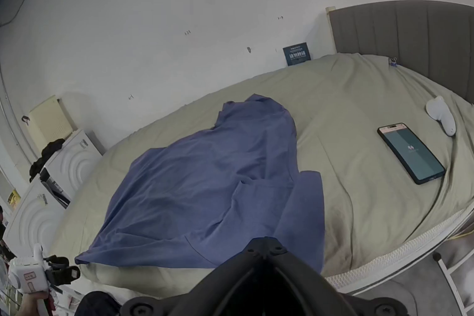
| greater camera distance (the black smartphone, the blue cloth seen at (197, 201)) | The blue cloth |
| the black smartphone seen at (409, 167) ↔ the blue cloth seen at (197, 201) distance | 0.416 metres |
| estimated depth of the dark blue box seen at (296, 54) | 1.087 metres |
